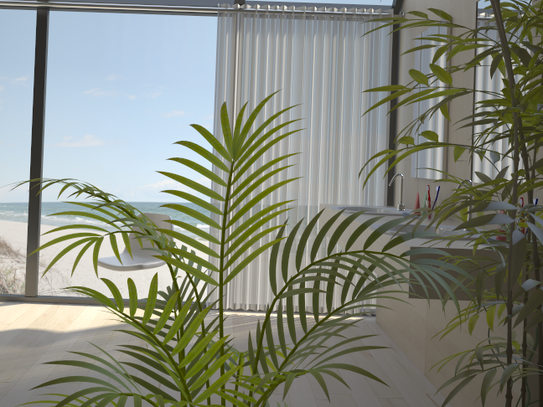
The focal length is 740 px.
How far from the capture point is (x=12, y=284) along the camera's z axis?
48.3ft

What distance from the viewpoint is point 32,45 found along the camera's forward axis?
1452 cm

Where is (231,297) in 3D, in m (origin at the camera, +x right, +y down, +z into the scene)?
(-0.27, 0.64, 5.09)

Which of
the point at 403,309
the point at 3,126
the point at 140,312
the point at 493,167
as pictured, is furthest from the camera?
the point at 3,126

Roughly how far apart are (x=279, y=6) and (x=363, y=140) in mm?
1094

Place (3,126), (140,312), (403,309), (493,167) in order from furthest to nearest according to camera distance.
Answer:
(3,126) → (140,312) → (403,309) → (493,167)

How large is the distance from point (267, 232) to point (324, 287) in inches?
148

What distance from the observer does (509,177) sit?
10.4 ft

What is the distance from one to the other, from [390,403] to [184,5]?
299cm

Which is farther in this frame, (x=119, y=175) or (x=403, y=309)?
(x=119, y=175)

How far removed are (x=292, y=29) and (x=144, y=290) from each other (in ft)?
36.8

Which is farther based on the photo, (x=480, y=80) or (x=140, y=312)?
(x=140, y=312)

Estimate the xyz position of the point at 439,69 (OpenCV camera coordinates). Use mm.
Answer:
(313, -252, 1399)

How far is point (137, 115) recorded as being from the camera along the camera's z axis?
49.7 feet

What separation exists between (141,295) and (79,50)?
5.22 m

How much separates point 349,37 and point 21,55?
11105 mm

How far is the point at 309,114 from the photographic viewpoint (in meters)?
5.01

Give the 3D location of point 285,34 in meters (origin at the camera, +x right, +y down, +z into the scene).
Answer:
(0.10, -1.15, 5.01)

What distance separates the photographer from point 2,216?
47.7 ft

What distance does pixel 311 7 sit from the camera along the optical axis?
4983 millimetres

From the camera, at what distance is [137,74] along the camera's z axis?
15.1 metres

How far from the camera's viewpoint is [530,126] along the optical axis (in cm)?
145

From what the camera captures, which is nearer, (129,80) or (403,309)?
(403,309)
